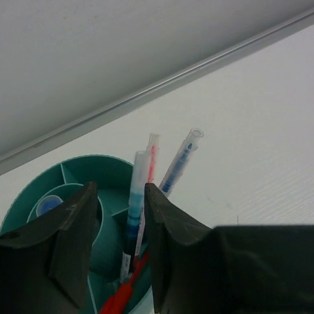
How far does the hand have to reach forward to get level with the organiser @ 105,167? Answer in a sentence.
In the pointing direction, the distance still to close between the jaws and the organiser @ 105,167 is 7 cm.
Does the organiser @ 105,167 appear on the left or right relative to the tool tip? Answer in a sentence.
To center on the organiser @ 105,167, the arm must translate left.
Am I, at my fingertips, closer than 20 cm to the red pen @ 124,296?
yes
